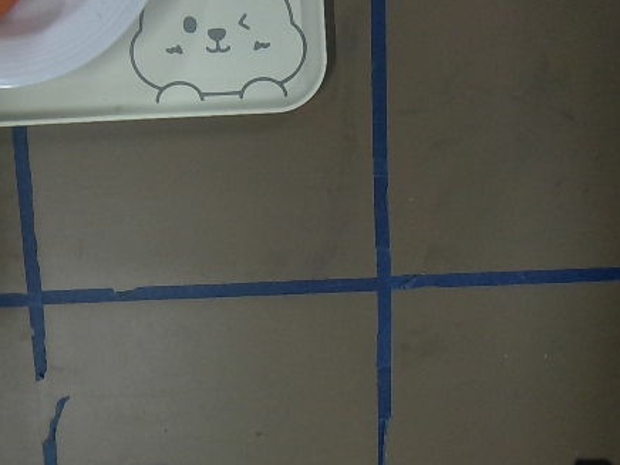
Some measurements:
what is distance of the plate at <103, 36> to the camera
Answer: about 430 mm
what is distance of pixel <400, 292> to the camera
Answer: about 469 mm
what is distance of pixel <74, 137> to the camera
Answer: about 447 mm
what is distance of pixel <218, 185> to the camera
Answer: about 454 mm
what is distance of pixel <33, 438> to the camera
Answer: about 477 mm
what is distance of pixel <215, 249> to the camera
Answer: about 460 mm
